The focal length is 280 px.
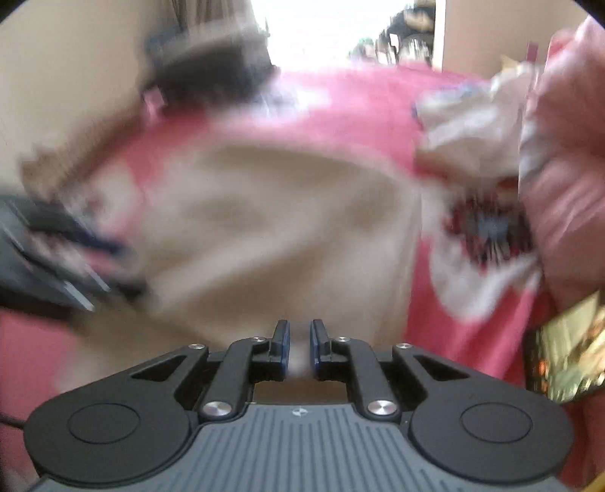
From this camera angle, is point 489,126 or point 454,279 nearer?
point 454,279

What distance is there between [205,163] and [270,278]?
0.376 feet

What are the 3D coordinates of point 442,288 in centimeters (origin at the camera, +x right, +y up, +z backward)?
(11.9, -2.3, -21.5)

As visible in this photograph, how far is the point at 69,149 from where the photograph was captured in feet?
1.248

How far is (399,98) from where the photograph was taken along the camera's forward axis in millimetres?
509

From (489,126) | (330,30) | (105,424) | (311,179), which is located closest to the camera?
(105,424)

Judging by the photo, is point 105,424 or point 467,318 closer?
point 105,424

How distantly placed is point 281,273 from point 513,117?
0.399 meters

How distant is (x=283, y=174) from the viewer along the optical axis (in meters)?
0.189

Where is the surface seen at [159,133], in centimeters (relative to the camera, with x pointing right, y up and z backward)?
(-29.0, 26.2, -48.4)

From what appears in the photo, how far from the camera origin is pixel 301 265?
166 millimetres

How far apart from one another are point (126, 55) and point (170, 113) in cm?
118.6

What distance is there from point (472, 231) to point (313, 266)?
0.643 feet

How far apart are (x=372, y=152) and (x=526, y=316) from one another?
277mm

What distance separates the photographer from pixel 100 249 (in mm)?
182

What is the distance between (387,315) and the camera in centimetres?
14.7

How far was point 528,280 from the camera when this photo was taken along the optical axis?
0.204m

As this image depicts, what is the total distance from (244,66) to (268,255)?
491mm

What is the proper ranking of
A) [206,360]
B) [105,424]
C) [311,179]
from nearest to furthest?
[105,424]
[206,360]
[311,179]

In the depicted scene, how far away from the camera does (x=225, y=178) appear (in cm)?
19.9

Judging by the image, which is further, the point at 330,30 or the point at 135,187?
the point at 330,30

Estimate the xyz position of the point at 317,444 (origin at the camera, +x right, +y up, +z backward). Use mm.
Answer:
(3, -35, -47)

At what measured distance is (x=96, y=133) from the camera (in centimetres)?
42.4
